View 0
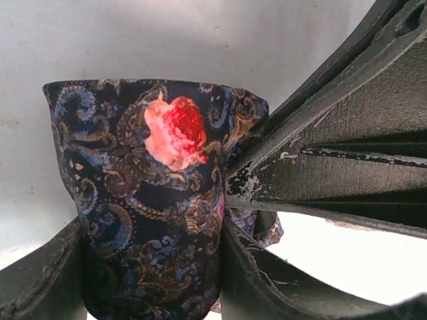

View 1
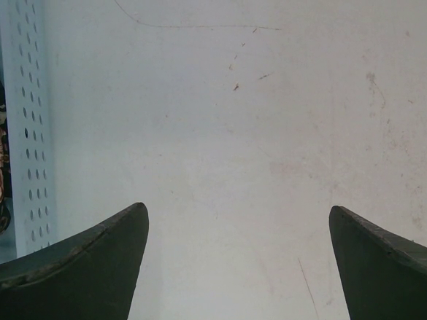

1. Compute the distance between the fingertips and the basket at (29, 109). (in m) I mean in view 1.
~0.187 metres
